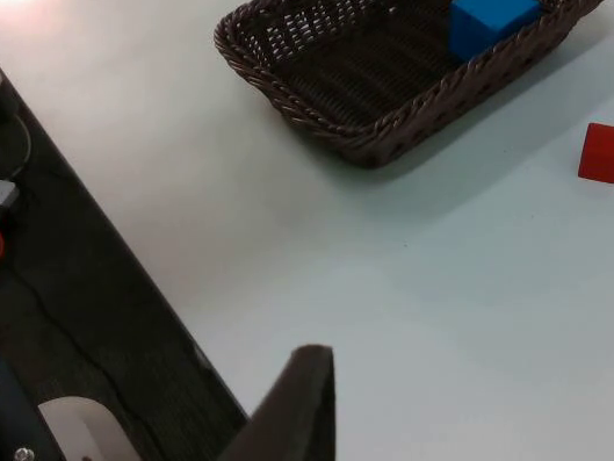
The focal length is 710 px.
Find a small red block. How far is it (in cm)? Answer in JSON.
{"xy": [605, 144], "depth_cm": 50.0}
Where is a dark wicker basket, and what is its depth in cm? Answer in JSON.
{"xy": [342, 45], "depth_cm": 62.6}
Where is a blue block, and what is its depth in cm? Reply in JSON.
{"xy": [495, 8], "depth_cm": 55.3}
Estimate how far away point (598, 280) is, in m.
0.460
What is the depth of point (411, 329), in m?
0.447
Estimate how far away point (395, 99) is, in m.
0.574
